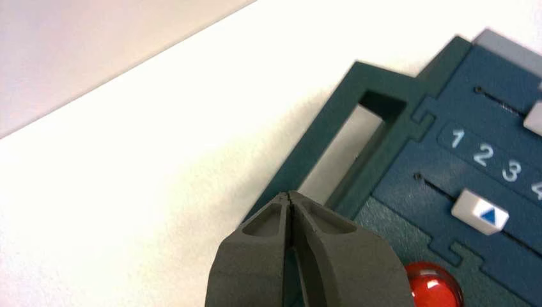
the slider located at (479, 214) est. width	1.5 cm
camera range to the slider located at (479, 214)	13.4 cm
